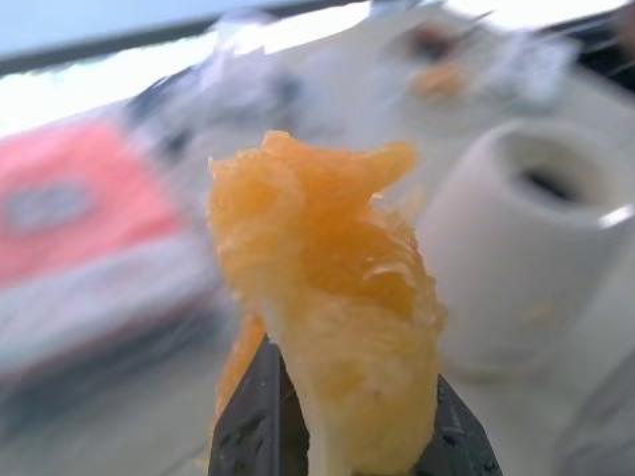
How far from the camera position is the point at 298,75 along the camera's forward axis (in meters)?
0.582

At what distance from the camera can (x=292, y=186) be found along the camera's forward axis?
2.75 inches

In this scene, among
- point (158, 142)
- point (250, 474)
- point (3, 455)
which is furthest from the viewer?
point (158, 142)

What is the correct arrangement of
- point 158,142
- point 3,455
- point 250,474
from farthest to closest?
point 158,142, point 3,455, point 250,474

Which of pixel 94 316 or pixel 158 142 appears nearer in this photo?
pixel 94 316

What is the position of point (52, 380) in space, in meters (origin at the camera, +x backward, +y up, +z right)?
(-0.317, -0.091, -0.168)

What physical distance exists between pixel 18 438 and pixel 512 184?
343 mm

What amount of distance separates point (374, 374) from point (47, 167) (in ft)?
1.377

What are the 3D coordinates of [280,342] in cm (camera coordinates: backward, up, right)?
(-6.3, -1.3, -0.5)

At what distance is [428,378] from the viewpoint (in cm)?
6.4

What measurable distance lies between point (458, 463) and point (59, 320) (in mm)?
304

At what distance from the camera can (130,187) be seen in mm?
411

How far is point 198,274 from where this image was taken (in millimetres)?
364

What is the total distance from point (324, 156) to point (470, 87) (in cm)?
65.3

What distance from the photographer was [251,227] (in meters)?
0.067

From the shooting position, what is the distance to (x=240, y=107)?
51.9cm

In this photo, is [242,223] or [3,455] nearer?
[242,223]

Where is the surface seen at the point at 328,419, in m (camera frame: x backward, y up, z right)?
(-0.058, -0.020, 0.001)

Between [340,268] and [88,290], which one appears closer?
[340,268]

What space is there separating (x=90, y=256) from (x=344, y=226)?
324mm

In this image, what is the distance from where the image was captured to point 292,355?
6.2cm

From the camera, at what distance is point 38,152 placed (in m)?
0.419

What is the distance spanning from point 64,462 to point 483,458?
319 millimetres
